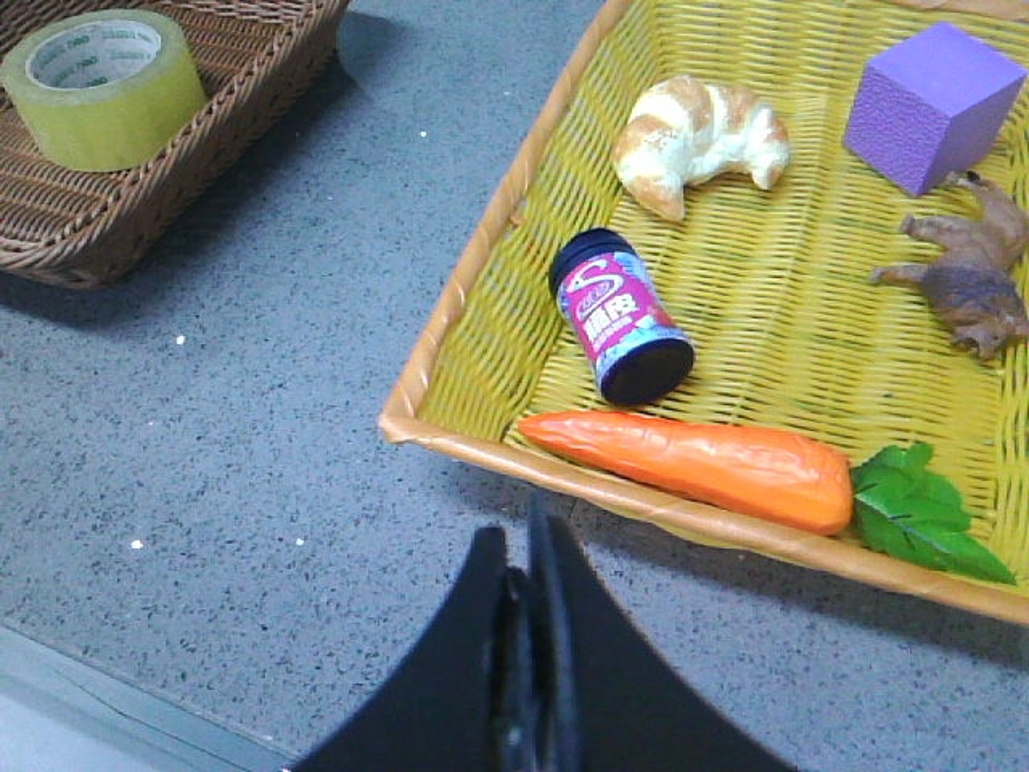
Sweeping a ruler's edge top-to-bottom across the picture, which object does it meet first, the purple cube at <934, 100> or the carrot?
the purple cube
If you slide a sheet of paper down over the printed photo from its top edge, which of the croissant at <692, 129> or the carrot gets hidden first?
the croissant
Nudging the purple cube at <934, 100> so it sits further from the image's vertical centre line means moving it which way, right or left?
right
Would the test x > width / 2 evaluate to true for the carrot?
yes
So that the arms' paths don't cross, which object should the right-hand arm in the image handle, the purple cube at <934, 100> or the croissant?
the purple cube
